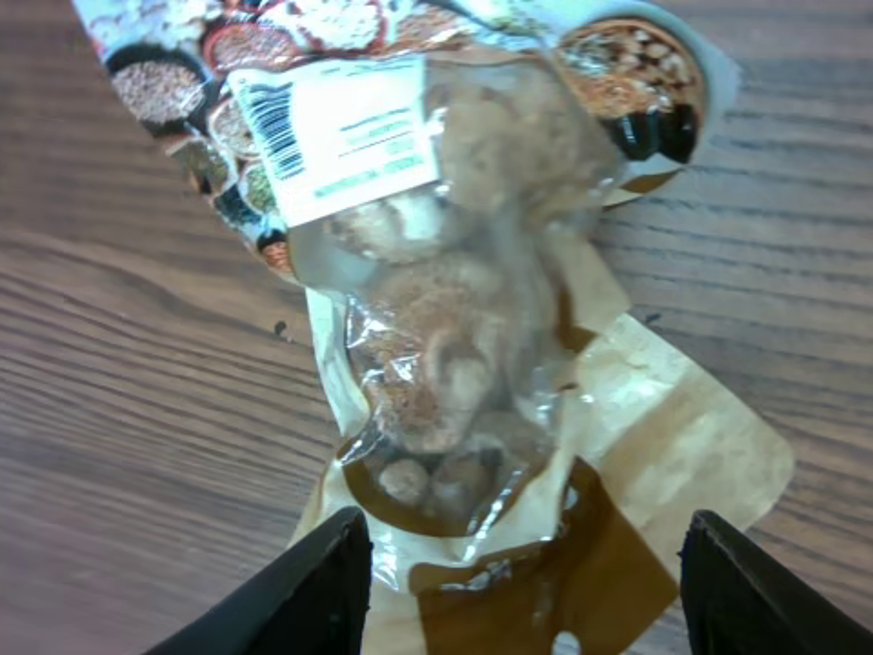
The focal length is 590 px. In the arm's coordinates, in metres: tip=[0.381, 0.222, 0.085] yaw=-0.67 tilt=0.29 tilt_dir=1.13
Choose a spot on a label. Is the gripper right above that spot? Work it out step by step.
Label: at (333, 111)
Where the gripper would land: (540, 423)
Offset right in the picture: about -0.047 m
Offset up in the picture: about 0.077 m
Picture right, in the arm's axes = (cos(yaw), sin(yaw)) = (cos(-0.67), sin(-0.67)) = (0.784, -0.621)
Picture up, in the arm's axes = (-sin(yaw), cos(yaw)) = (0.621, 0.784)
Move = offset right * picture right + offset up * picture up = -0.047 * (0.784, -0.621) + 0.077 * (0.621, 0.784) = (0.011, 0.090) m
Target = tip + move = (0.381, 0.222) + (0.011, 0.090) = (0.392, 0.312) m
Length of the move = sqrt(0.011^2 + 0.090^2) = 0.091 m
Lined up (within 0.02 m)? 0.091 >= 0.02, so no
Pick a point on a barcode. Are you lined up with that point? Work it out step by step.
Barcode: at (268, 99)
Where the gripper would land: (540, 423)
Offset right in the picture: about -0.063 m
Offset up in the picture: about 0.080 m
Picture right, in the arm's axes = (cos(yaw), sin(yaw)) = (cos(-0.67), sin(-0.67)) = (0.784, -0.621)
Picture up, in the arm's axes = (-sin(yaw), cos(yaw)) = (0.621, 0.784)
Move = offset right * picture right + offset up * picture up = -0.063 * (0.784, -0.621) + 0.080 * (0.621, 0.784) = (0.000, 0.102) m
Target = tip + move = (0.381, 0.222) + (0.000, 0.102) = (0.381, 0.324) m
Length of the move = sqrt(0.000^2 + 0.102^2) = 0.102 m
Lined up (within 0.02 m)? 0.102 >= 0.02, so no
